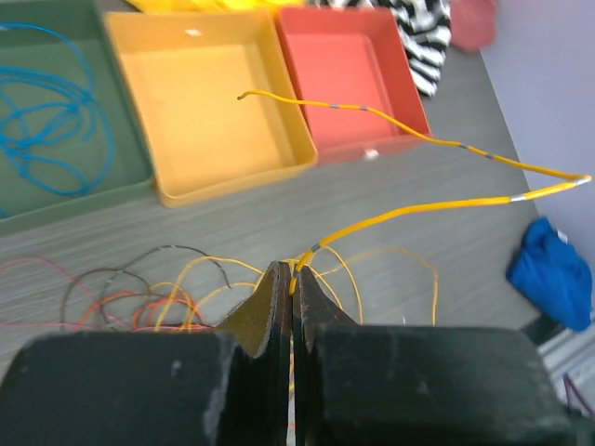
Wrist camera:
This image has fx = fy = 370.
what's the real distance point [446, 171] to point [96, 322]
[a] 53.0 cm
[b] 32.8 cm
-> a
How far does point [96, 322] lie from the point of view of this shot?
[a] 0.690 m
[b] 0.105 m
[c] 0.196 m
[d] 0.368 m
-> d
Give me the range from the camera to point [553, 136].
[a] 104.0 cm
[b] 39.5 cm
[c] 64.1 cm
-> c
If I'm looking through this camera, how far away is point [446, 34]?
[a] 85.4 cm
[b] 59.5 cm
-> b
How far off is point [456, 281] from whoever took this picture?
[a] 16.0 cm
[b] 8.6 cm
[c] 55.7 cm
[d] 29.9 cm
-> c
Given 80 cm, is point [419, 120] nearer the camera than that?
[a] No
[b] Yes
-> b
